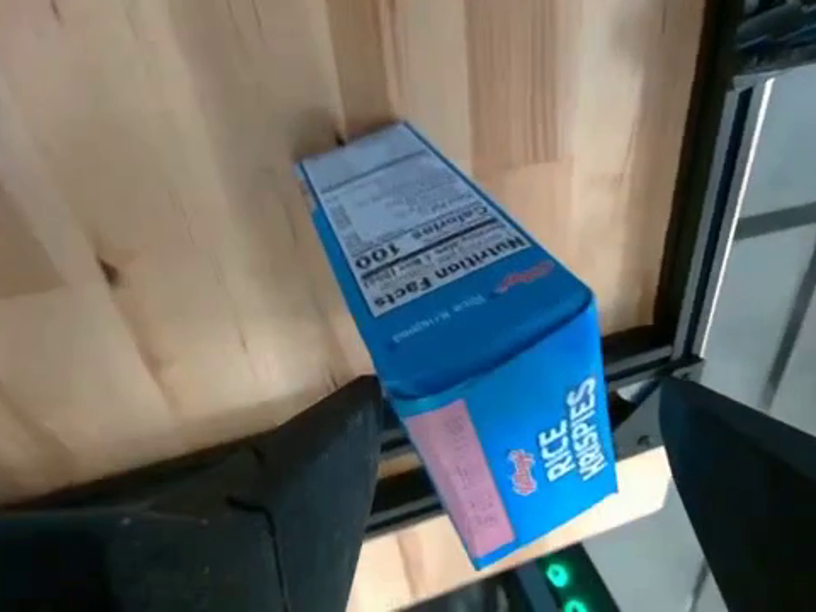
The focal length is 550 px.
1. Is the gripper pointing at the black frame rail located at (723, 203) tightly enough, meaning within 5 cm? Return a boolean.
False
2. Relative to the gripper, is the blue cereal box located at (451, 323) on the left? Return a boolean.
True
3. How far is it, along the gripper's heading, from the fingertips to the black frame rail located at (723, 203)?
Approx. 6 in.
